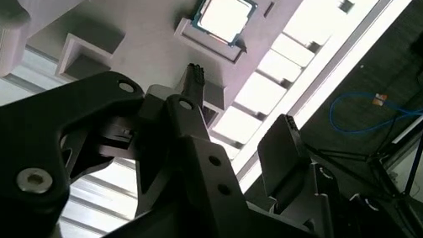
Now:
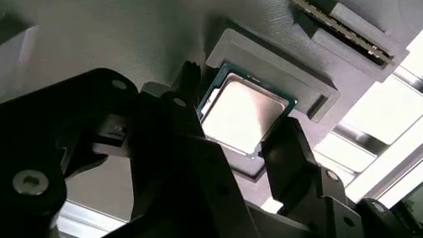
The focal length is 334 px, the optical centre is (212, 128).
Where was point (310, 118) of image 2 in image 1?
[265, 17]
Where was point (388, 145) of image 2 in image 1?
[321, 46]
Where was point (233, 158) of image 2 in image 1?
[220, 47]
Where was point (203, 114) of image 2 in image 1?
[202, 14]
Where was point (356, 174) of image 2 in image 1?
[302, 69]
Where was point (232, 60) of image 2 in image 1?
out of view
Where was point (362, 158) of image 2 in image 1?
[305, 55]
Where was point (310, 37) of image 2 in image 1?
out of view
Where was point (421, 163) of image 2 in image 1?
[344, 60]
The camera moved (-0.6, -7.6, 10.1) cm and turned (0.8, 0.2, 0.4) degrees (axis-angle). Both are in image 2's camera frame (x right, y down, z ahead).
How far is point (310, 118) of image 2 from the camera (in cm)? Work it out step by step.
Same point in image 1: (265, 17)
Lens distortion: small
With the camera's turn undone = (265, 17) rotated by (-0.8, -0.2, -0.4) degrees = (263, 22)
Parallax in y = 22 − 118 = -96 px
Pixels from centre = 22 − 128 = -106 px
Depth = (focal length × move down − pixels from centre × move ahead) ÷ parallax = (334 × (-7.6) − (-106) × 10.1) ÷ (-96) = (-2538.4 − (-1070.6)) ÷ (-96) = -1467.8 ÷ (-96) = 15.3 cm
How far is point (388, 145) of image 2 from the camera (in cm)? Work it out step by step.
Same point in image 1: (321, 46)
Lens distortion: small
With the camera's turn undone = (321, 46) rotated by (-0.8, -0.2, -0.4) degrees = (319, 50)
Parallax in y = 50 − 145 = -95 px
Pixels from centre = 50 − 128 = -78 px
Depth = (focal length × move down − pixels from centre × move ahead) ÷ parallax = (334 × (-7.6) − (-78) × 10.1) ÷ (-95) = (-2538.4 − (-787.8)) ÷ (-95) = -1750.6 ÷ (-95) = 18.4 cm
